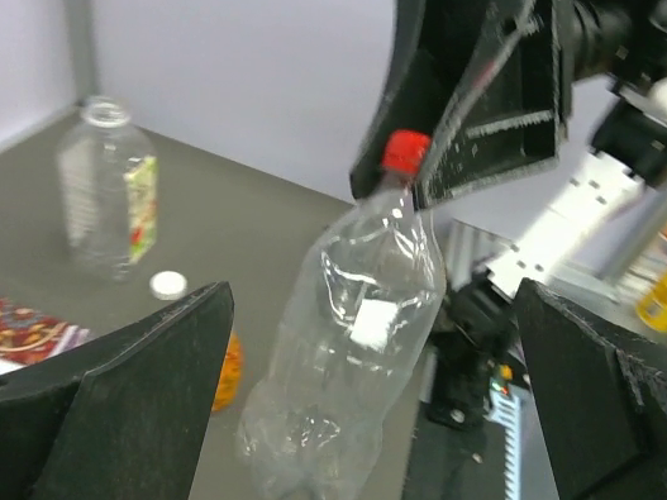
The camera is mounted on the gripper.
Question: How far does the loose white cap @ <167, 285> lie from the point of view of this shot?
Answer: The distance from the camera to the loose white cap @ <167, 285> comes out to 65.1cm.

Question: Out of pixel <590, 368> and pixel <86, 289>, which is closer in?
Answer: Between pixel <590, 368> and pixel <86, 289>, the one that comes first in depth is pixel <590, 368>.

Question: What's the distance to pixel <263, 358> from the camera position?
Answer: From the lens, pixel <263, 358> is about 61.1cm away.

